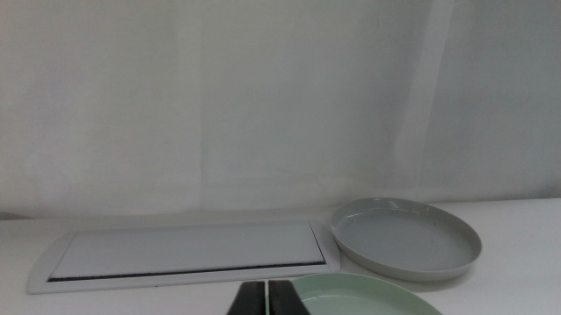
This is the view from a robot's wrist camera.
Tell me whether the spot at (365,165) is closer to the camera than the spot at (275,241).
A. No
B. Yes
A
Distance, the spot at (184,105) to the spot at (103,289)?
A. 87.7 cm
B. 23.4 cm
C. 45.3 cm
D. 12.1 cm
B
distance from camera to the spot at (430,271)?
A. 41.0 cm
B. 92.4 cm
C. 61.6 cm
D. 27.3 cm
A
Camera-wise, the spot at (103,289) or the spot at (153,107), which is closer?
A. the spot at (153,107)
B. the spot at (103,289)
B
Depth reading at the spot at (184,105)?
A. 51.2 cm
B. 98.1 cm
A
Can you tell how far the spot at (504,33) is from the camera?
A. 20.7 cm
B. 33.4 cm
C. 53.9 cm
C
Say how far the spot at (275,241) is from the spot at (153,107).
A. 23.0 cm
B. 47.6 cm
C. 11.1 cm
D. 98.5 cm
A
